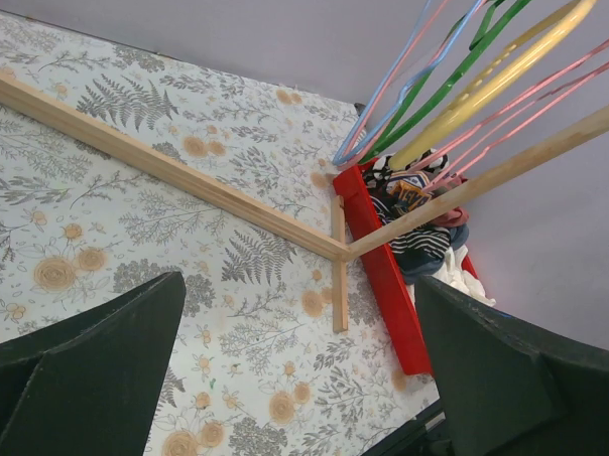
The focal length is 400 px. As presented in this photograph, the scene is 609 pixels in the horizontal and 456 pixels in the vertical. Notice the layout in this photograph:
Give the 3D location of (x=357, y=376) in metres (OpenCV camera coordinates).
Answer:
(0.086, 0.242, 0.638)

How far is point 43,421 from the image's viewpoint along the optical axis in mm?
70

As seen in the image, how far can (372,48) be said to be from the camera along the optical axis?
87.2 cm

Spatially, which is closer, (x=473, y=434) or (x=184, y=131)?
(x=473, y=434)

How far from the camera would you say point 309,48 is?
805mm

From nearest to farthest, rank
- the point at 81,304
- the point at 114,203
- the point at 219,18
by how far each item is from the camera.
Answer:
the point at 81,304 < the point at 114,203 < the point at 219,18

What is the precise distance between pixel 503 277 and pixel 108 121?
0.810 meters

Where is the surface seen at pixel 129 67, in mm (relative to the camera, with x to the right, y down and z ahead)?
(-273, -250, 615)

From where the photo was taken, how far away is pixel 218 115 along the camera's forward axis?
69.5 centimetres

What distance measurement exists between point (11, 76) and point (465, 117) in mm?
539

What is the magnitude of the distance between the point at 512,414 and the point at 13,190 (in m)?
0.518

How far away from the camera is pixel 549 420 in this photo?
6.8 cm

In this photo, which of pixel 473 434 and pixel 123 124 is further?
pixel 123 124

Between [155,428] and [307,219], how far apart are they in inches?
16.36

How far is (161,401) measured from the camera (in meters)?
0.439

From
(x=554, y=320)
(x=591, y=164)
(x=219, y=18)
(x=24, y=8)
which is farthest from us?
(x=554, y=320)

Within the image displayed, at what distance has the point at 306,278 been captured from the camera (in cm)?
66.0

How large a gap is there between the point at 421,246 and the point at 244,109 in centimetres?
41.5

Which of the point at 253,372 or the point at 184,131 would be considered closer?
the point at 253,372

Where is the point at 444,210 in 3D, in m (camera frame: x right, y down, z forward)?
(0.199, -0.024, 0.565)

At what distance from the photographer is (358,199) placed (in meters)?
0.757

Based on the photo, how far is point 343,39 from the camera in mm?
815

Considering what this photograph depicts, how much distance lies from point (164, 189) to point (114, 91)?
6.66 inches
